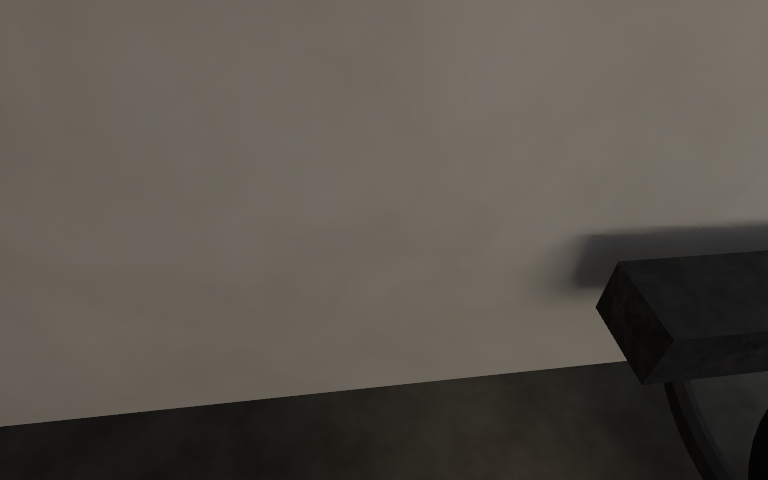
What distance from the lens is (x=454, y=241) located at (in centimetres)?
100.3

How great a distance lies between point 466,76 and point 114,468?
1.84 metres

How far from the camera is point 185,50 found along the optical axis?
26.81 inches

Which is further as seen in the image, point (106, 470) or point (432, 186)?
point (106, 470)

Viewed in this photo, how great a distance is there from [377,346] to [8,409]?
34.66 inches

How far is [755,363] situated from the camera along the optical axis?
34.57 inches

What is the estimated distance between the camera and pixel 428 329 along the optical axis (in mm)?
1190

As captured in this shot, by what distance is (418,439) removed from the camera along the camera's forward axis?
190.5 centimetres

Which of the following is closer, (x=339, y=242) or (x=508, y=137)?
(x=508, y=137)

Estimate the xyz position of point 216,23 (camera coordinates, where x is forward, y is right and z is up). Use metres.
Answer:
(0.664, -0.225, 0.291)

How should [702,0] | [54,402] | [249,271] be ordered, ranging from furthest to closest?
1. [54,402]
2. [249,271]
3. [702,0]

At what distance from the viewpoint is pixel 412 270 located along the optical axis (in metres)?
1.04

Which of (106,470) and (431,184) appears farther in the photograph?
(106,470)

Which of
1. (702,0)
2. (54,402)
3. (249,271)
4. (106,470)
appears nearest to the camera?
(702,0)

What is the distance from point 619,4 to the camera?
725mm

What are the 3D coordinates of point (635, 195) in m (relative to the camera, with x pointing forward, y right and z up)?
(0.990, 0.504, 0.089)

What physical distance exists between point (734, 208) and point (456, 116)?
69.2 cm

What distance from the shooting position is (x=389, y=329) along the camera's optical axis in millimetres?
1168

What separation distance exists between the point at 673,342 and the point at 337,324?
0.66 meters

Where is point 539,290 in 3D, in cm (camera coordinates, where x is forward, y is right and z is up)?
(115.1, 36.2, -11.8)

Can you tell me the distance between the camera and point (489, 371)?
135.9 centimetres

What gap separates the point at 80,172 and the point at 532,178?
770 mm

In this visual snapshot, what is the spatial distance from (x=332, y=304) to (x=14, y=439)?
159.0cm
